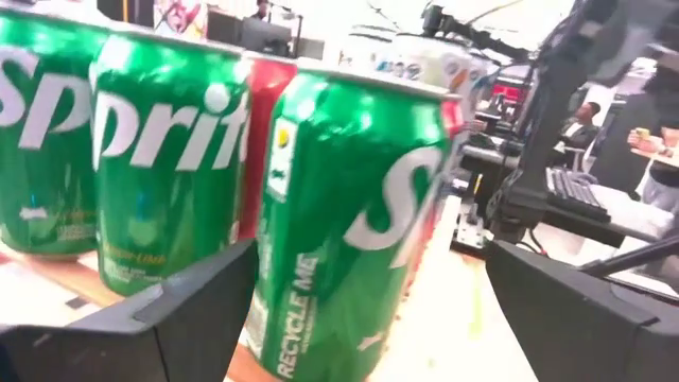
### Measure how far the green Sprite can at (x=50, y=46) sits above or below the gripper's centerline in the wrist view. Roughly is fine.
7 cm up relative to the gripper axis.

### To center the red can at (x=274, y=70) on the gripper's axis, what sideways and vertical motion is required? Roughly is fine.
Shift 5 cm left and 5 cm up.

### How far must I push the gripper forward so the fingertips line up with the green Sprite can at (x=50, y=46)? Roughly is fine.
The green Sprite can at (x=50, y=46): 6 cm.

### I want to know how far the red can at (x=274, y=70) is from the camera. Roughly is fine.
It's roughly 19 cm from the lens.

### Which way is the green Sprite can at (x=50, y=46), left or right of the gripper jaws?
Left!

